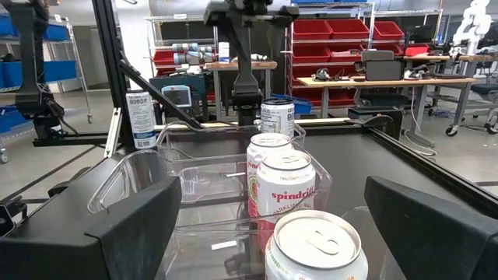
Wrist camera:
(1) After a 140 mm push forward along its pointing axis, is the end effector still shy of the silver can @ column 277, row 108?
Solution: Yes
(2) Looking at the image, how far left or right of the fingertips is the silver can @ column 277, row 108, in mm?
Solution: Right by 34 mm
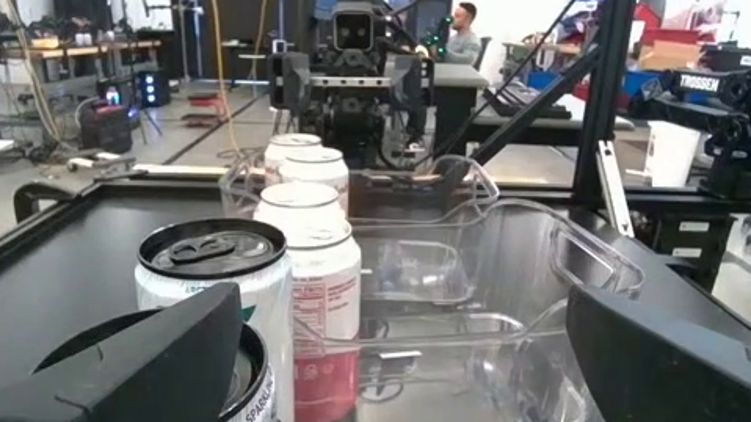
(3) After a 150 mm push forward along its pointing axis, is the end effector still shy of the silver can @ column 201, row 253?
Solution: No
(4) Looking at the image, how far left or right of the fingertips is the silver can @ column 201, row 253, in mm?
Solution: Left by 73 mm
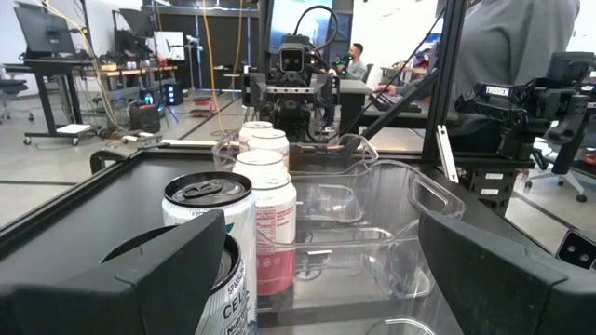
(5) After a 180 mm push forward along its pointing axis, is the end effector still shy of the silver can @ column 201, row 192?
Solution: No
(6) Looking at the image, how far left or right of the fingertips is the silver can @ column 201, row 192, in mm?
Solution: Left by 73 mm
